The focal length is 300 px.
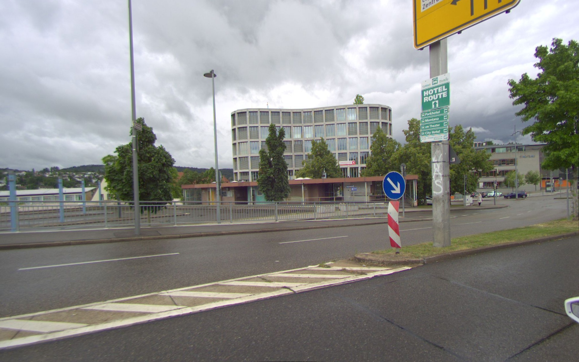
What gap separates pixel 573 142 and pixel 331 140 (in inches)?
2505

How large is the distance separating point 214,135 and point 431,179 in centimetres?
1087

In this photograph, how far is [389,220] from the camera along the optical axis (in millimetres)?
6428

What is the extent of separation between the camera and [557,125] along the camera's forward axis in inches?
523

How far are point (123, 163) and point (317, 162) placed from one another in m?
34.9

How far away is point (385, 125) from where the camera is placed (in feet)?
254

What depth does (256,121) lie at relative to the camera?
7480 cm

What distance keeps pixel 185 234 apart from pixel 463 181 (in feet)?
117

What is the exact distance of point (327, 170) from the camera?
1792 inches

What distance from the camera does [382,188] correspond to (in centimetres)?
661

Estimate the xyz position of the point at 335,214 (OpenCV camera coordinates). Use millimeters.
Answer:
(2551, 1756, 17429)

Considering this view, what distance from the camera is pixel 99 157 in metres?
48.4

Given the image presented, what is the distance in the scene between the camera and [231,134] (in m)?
77.7

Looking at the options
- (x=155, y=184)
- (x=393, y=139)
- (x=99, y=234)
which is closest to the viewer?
(x=99, y=234)

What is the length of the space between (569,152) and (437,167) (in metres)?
10.5

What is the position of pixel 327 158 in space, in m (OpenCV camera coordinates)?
(5.50, -3.71, 45.94)

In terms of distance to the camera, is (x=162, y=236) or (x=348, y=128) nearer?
(x=162, y=236)

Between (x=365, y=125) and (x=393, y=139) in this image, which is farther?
(x=365, y=125)

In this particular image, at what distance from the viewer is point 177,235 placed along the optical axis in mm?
10380

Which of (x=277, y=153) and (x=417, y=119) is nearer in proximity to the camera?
(x=417, y=119)

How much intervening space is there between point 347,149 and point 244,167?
26.5 m

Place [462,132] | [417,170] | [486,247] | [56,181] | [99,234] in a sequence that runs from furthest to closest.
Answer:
[462,132] → [417,170] → [56,181] → [99,234] → [486,247]

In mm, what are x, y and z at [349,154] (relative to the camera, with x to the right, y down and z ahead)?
(14740, -6967, 75494)
